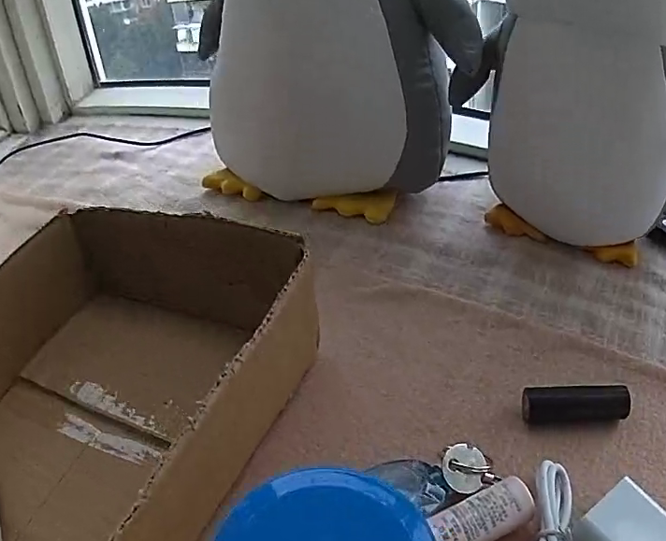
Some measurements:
- Please identify which of the round blue tape measure @ column 319, row 520 and the cardboard box @ column 267, row 371 is nearest the camera.
(A) the cardboard box
(B) the round blue tape measure
- (B)
- Between the pink tube @ column 483, row 516 and the black cylinder @ column 576, row 405, how much farther out is the latter?
(A) 6.7 cm
(B) 4.7 cm
- (B)
- If I drew a straight line from the cardboard box @ column 267, row 371 to the pink tube @ column 483, row 516, how long would it be?
(A) 45.1 cm
(B) 4.9 cm
(C) 10.2 cm
(D) 21.5 cm
- (C)
- For this image, determine the depth of the surface at column 349, row 267.
(A) 67.6 cm
(B) 35.2 cm
- (B)
- Compare the depth of the surface at column 339, row 147 and the surface at column 242, row 310; which is closer to the camera?
(A) the surface at column 339, row 147
(B) the surface at column 242, row 310
- (B)
- How much is the distance from the surface at column 89, row 354 to the black cylinder @ column 576, row 405?
(A) 25.5 cm
(B) 37.9 cm
- (A)
